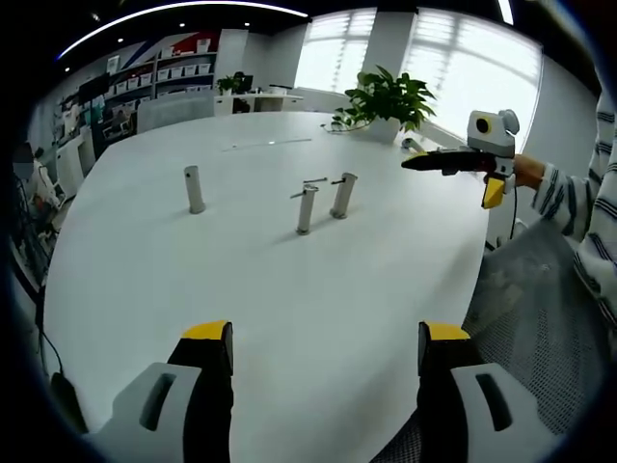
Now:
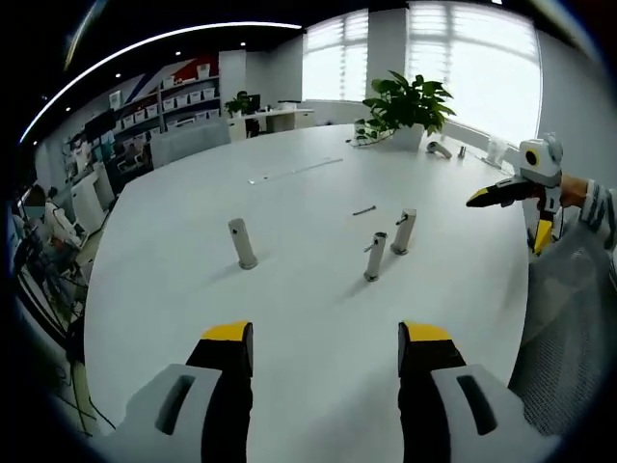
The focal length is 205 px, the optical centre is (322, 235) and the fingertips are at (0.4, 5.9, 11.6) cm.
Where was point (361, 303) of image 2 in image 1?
[285, 251]
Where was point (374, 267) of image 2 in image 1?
[304, 221]
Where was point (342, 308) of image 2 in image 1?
[267, 252]
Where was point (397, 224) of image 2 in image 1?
[333, 184]
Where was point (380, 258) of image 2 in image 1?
[310, 211]
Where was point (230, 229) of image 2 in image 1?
[185, 173]
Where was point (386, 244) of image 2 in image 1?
[316, 199]
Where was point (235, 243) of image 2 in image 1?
[187, 188]
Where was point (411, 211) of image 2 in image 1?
[350, 176]
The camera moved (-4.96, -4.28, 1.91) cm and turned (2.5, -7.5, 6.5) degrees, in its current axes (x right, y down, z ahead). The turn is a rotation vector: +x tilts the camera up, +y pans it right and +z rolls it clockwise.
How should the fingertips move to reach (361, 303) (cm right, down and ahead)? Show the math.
In image 1: (285, 251)
Lens distortion: small
Corrected for the turn = (285, 251) rotated by (-2.5, 7.5, -6.5) degrees = (315, 262)
Parallax in x = 315 - 361 = -46 px
Pixels from centre = 315 - 322 = -7 px
Depth = (focal length × move right - pixels from centre × move ahead) / parallax = (205 × (-4.96) - (-7) × 1.91) / (-46) = (-1016.8 - (-13.37)) / (-46) = -1003.43 / (-46) = 21.8 cm
Right of the camera ≈ 4.4 cm
Down from the camera ≈ 7.5 cm
Offset = (right, down, depth) - fingertips = (4.4, 7.5, 21.8) - (0.4, 5.9, 11.6) = (4.0, 1.6, 10.2) cm
Between the fingers? no
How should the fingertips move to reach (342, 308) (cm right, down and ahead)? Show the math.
In image 1: (267, 252)
Lens distortion: small
Corrected for the turn = (267, 252) rotated by (-2.5, 7.5, -6.5) degrees = (297, 265)
Parallax in x = 297 - 342 = -45 px
Pixels from centre = 297 - 322 = -25 px
Depth = (focal length × move right - pixels from centre × move ahead) / parallax = (205 × (-4.96) - (-25) × 1.91) / (-45) = (-1016.8 - (-47.75)) / (-45) = -969.05 / (-45) = 21.5 cm
Right of the camera ≈ 2.3 cm
Down from the camera ≈ 8.0 cm
Offset = (right, down, depth) - fingertips = (2.3, 8.0, 21.5) - (0.4, 5.9, 11.6) = (1.9, 2.1, 9.9) cm
Between the fingers? no
